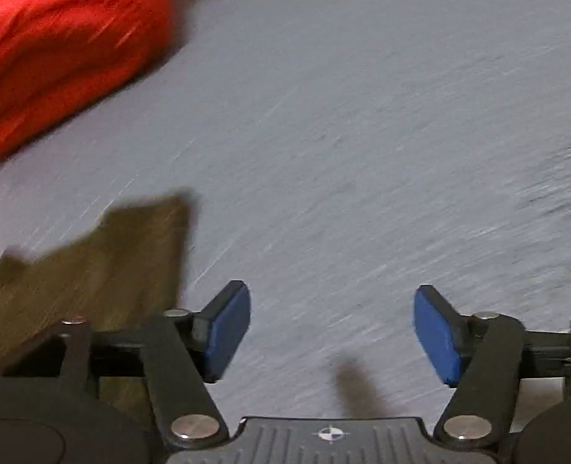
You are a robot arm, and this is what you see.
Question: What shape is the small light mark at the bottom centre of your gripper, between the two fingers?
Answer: Round, like a small disc.

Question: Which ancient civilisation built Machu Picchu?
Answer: The Inca civilisation built Machu Picchu in the 15th century.

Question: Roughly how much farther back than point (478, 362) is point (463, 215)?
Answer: 6.7 inches

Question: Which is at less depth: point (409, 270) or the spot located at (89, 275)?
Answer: point (409, 270)

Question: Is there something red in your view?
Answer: Yes, there is something red in the top left corner.

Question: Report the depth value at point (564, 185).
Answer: 8.8 inches

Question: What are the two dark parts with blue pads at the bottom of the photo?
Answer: Your gripper's fingers.

